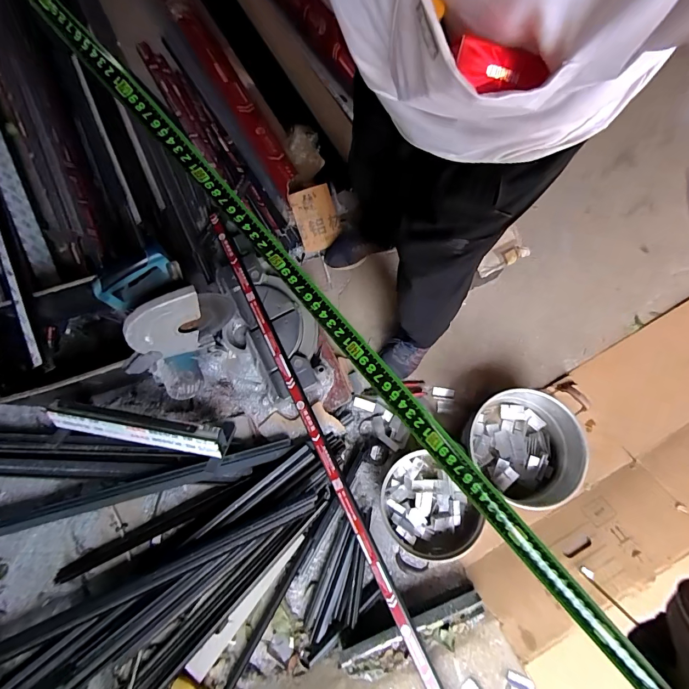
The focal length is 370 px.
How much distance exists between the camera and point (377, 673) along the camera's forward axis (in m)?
0.929

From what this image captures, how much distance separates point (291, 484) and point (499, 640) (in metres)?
0.654

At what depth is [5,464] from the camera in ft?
3.688

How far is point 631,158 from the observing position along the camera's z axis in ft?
4.359

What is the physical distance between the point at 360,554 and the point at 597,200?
137.7 centimetres

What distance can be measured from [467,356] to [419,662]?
0.789m

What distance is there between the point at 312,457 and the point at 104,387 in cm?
68.3

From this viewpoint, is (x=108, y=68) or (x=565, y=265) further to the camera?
(x=565, y=265)

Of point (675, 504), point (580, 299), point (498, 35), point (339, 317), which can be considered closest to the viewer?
point (498, 35)

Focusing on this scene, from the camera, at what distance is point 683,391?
45.49 inches

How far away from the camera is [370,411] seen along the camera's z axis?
114.6 centimetres

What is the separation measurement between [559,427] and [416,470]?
0.409 m

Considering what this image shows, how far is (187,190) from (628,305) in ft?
5.032

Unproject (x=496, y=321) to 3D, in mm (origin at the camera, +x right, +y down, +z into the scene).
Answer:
(489, -73, 1200)

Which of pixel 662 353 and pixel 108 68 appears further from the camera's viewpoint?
pixel 662 353

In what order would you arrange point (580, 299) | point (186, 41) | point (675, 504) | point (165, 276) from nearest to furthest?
point (165, 276) → point (675, 504) → point (580, 299) → point (186, 41)

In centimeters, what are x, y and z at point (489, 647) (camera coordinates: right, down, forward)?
(36.3, 75.6, 93.0)

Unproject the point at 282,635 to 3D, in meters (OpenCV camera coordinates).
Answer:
(-0.166, 0.782, 1.000)

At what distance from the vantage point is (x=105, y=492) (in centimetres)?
110.8

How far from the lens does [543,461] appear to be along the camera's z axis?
1.045 m

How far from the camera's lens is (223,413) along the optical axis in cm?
114.7

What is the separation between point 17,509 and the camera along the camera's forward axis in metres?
1.106

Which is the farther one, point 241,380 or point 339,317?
point 241,380
